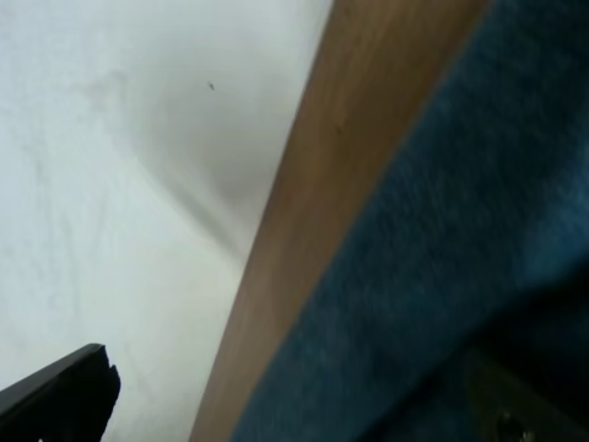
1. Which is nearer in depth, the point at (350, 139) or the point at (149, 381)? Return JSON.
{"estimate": "point at (350, 139)"}
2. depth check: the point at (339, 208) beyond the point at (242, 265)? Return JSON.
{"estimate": false}
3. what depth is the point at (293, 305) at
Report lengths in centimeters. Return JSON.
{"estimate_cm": 26.1}
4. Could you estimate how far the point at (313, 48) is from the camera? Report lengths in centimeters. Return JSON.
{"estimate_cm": 19.0}
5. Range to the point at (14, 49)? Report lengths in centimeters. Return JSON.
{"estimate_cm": 13.0}
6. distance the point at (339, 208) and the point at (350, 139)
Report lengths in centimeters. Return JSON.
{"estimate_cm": 3.6}
